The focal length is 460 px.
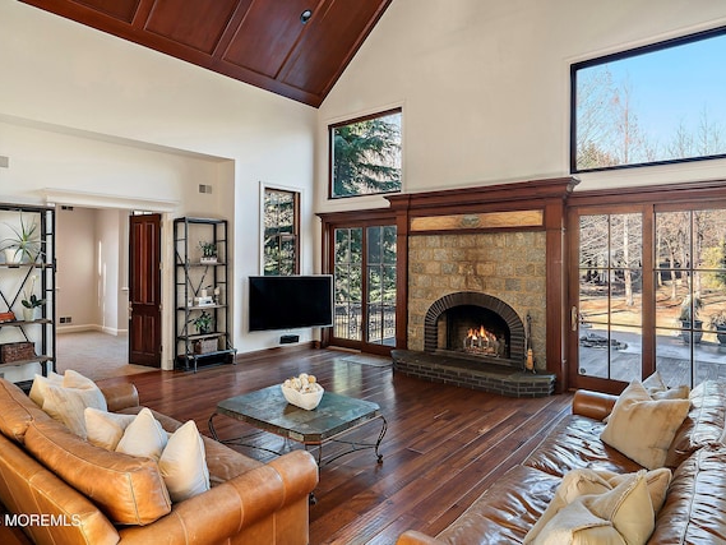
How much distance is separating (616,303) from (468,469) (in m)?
3.14

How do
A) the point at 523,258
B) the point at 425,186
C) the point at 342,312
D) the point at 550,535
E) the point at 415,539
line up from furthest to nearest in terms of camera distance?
1. the point at 342,312
2. the point at 425,186
3. the point at 523,258
4. the point at 415,539
5. the point at 550,535

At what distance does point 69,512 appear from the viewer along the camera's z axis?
151 cm

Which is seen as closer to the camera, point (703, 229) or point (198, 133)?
point (703, 229)

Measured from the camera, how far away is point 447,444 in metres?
3.87

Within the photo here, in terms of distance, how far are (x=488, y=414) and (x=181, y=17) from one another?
19.9 feet

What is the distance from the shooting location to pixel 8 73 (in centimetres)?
485

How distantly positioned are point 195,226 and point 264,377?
2582mm

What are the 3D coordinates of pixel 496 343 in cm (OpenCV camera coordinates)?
(181, 97, 619)

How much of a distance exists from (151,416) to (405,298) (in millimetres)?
5082

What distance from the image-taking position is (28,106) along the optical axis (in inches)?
196

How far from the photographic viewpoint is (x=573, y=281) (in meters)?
5.64

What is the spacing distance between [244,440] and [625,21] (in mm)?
6077

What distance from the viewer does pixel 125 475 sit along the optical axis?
1.58m

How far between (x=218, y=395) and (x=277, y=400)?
1.94 meters

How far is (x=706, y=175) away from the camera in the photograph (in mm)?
4798

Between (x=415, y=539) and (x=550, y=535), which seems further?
(x=415, y=539)

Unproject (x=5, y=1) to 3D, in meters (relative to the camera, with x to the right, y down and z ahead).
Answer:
(-3.78, -2.86, 4.82)

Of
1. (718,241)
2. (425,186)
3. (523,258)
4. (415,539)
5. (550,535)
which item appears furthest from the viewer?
(425,186)

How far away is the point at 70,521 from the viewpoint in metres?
1.50

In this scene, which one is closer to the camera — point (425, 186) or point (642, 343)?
point (642, 343)

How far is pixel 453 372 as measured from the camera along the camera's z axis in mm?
5724

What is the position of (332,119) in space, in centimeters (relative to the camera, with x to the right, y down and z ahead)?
(-54, -271, 809)
